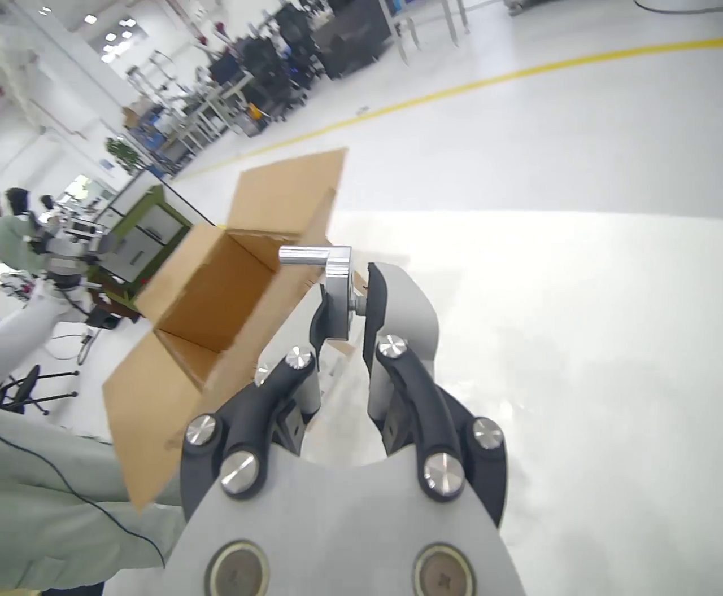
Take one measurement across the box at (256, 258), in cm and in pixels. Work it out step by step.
Real size ≈ 47.6 cm
Endpoints: (114, 443), (341, 149)
Size in the image = sqrt((341 - 114)^2 + (443 - 149)^2) = 371 px
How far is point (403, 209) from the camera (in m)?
1.496
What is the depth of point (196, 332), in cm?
52.4
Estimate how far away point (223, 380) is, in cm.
22.0
